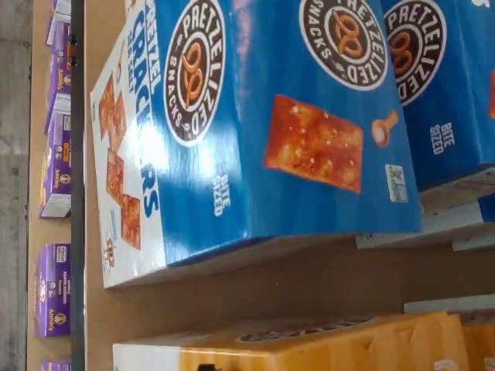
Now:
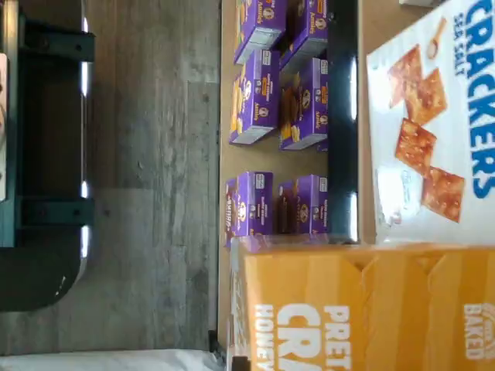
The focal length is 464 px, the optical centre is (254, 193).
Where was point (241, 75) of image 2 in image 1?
[47, 143]
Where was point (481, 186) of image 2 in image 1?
[148, 204]
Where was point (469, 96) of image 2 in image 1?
[137, 111]
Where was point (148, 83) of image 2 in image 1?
out of view
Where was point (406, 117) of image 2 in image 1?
[109, 146]
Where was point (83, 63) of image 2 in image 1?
out of view
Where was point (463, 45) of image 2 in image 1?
[132, 61]
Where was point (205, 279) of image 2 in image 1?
out of view
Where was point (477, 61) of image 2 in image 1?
[139, 74]
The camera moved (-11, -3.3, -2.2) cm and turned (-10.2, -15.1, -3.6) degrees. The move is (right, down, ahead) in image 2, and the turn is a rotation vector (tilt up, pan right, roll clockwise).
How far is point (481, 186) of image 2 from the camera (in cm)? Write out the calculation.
Match in image 1: (148, 204)
Lens distortion: small
Without the rotation = (148, 204) rotated by (10.2, 15.1, 3.6) degrees = (274, 118)
Shift in x = 274 - 481 = -207 px
Pixels from centre = 274 - 254 = 20 px
Depth = (focal length · move right - pixels from centre · move ahead) / shift = (464 · (-11) - 20 · (-2.2)) / (-207) = (-5104 - (-44)) / (-207) = -5060 / (-207) = 24.4 cm
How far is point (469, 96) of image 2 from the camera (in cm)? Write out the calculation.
Match in image 1: (137, 111)
Lens distortion: small
Without the rotation = (137, 111) rotated by (10.2, 15.1, 3.6) degrees = (267, 22)
Shift in x = 267 - 469 = -202 px
Pixels from centre = 267 - 254 = 13 px
Depth = (focal length · move right - pixels from centre · move ahead) / shift = (464 · (-11) - 13 · (-2.2)) / (-202) = (-5104 - (-28.6)) / (-202) = -5075.4 / (-202) = 25.1 cm
